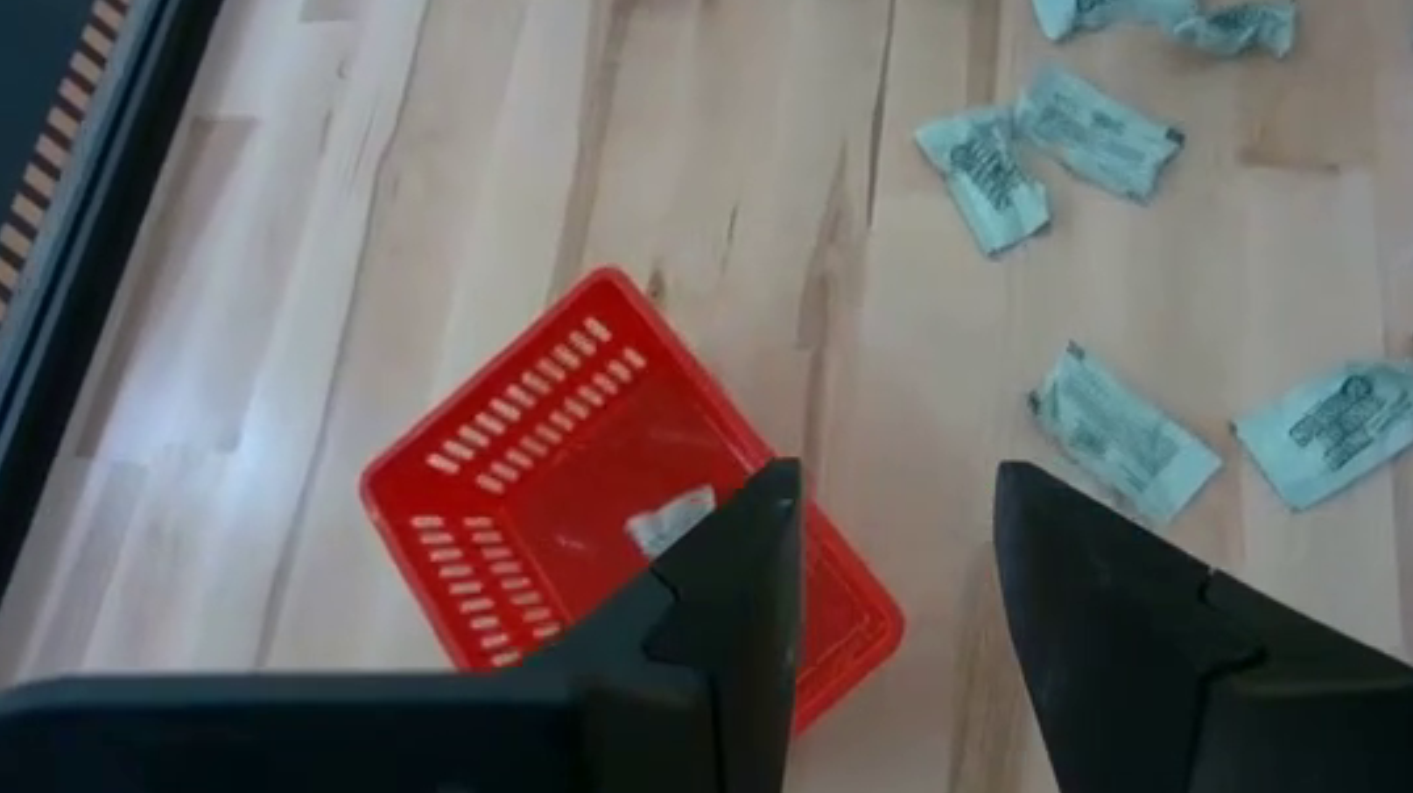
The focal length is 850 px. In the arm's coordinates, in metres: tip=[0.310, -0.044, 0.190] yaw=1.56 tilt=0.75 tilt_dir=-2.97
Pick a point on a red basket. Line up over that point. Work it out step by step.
Red basket: pixel (592, 424)
Where the gripper would land: (949, 617)
Offset right in the picture: about -0.130 m
Offset up in the picture: about 0.071 m
Picture right, in the arm's axes = (cos(yaw), sin(yaw)) = (cos(1.56), sin(1.56)) = (0.011, 1.000)
Picture up, in the arm's axes = (-sin(yaw), cos(yaw)) = (-1.000, 0.011)
Move = offset right * picture right + offset up * picture up = -0.130 * (0.011, 1.000) + 0.071 * (-1.000, 0.011) = (-0.072, -0.129) m
Goal = tip + move = (0.310, -0.044) + (-0.072, -0.129) = (0.238, -0.173) m
Length of the move = sqrt((-0.072)^2 + (-0.129)^2) = 0.148 m
Lined up to begin with (within 0.02 m)? 0.148 >= 0.02, so no
